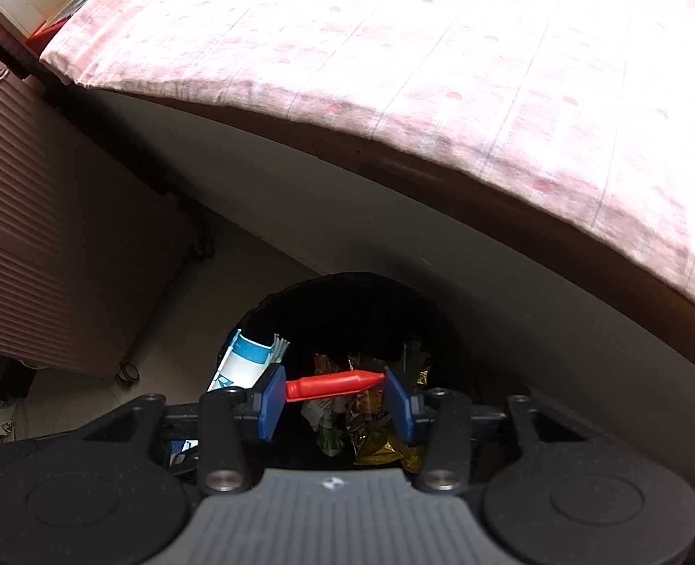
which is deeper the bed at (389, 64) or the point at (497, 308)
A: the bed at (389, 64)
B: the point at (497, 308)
B
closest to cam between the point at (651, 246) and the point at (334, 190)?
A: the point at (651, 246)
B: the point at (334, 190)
A
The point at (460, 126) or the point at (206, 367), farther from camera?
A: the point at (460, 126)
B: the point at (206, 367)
B
